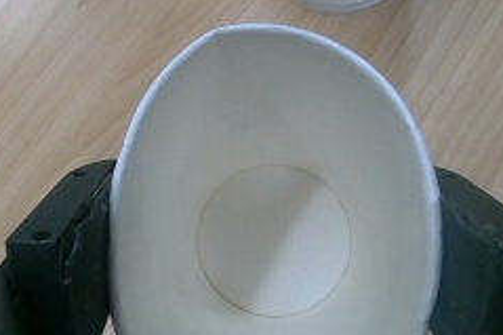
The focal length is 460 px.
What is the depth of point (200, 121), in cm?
10.4
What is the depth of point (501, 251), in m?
0.070
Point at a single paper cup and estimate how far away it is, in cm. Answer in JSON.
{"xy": [274, 241], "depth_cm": 12.3}
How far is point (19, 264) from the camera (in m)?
0.071
